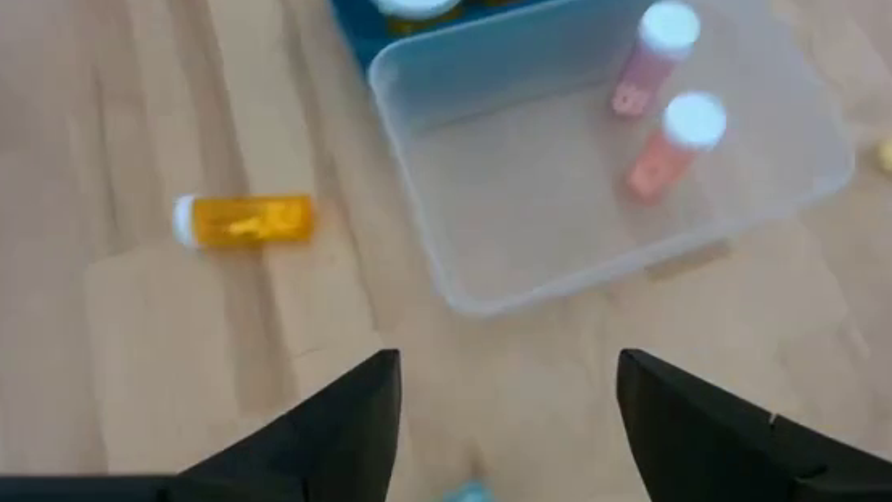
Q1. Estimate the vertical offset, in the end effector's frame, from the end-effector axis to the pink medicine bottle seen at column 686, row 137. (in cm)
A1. 3.4 centimetres up

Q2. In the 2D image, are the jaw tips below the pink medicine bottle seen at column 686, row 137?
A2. yes

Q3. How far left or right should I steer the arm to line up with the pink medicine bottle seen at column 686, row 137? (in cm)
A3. 8.7 centimetres right

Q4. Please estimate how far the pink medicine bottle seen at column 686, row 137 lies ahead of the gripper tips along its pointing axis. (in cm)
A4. 13.3 centimetres

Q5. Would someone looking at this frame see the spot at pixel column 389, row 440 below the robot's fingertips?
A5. yes

